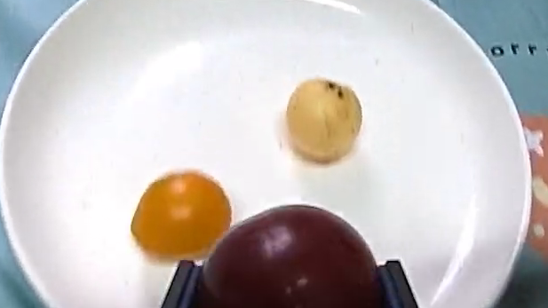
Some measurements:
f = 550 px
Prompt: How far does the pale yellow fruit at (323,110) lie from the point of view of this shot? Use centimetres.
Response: 24.5 centimeters.

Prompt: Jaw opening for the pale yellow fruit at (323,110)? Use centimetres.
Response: 3.6 centimeters.

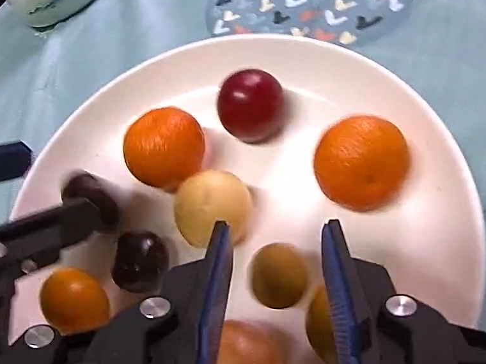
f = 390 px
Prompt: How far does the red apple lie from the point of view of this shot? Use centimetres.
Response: 20.5 centimeters.

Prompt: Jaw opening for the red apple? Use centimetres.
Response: 3.6 centimeters.

